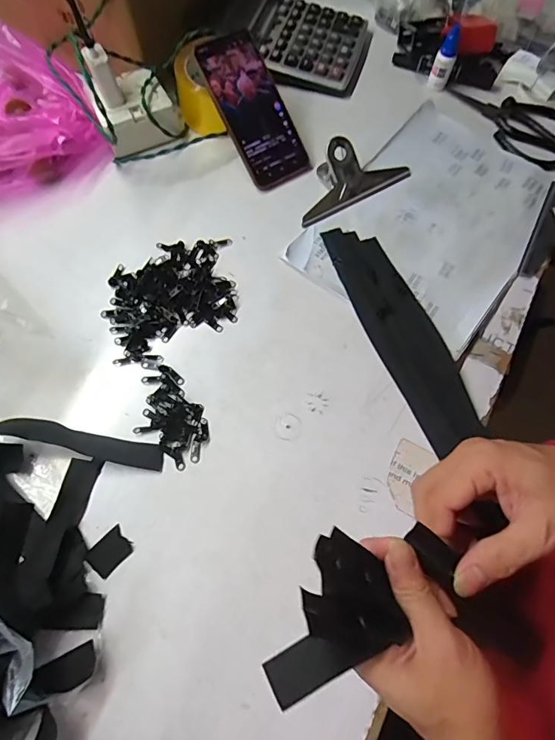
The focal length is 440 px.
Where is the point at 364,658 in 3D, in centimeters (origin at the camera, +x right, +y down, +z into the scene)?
(4.8, 16.1, 24.3)

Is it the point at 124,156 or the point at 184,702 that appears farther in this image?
the point at 124,156

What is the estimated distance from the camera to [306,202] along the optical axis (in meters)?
0.514

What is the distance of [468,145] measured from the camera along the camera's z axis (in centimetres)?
54.5

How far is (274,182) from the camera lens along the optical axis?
1.691 ft

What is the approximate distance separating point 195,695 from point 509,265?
495 mm

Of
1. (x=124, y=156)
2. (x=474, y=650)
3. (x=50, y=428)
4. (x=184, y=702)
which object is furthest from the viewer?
(x=124, y=156)

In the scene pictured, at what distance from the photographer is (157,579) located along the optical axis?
355mm

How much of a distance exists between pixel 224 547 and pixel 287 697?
137 mm

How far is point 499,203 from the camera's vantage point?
50.6 cm

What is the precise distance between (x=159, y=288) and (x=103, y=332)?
0.072 metres

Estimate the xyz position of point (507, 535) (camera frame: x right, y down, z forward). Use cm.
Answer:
(14.0, 10.0, 26.5)

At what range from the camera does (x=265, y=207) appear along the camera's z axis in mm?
509

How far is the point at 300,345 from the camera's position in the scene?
0.441 metres

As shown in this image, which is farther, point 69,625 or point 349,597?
point 69,625

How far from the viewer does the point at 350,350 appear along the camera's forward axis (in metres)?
0.437

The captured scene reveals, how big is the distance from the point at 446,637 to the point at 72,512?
0.299 metres

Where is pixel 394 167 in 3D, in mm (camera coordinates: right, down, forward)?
(139, -238, 516)

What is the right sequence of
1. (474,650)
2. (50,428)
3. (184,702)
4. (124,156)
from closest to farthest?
(474,650) → (184,702) → (50,428) → (124,156)

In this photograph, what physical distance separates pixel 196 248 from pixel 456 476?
0.348m

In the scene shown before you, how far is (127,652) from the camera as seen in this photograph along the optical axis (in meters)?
0.332

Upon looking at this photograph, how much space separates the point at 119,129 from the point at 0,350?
0.286m

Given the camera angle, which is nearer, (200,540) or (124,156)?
(200,540)
